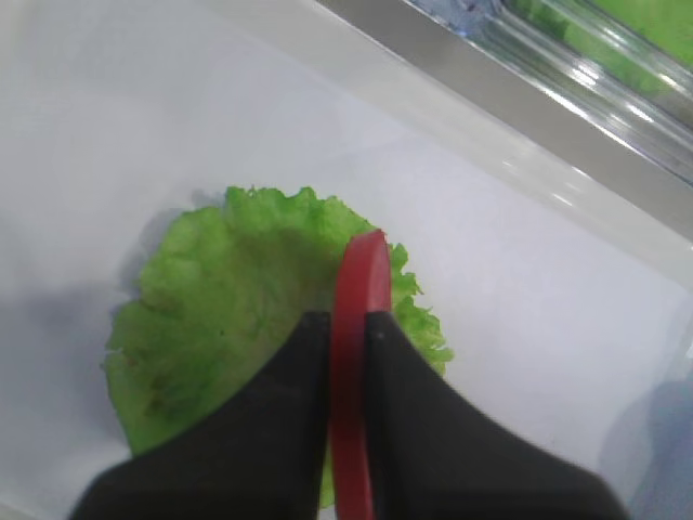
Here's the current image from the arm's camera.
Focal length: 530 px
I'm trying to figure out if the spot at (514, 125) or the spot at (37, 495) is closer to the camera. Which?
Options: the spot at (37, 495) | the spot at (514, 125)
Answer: the spot at (37, 495)
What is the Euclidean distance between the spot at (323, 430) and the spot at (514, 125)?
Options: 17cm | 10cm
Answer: 17cm
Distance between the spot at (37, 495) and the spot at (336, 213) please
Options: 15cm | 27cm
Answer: 15cm
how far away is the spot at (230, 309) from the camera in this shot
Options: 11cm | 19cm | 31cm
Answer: 19cm
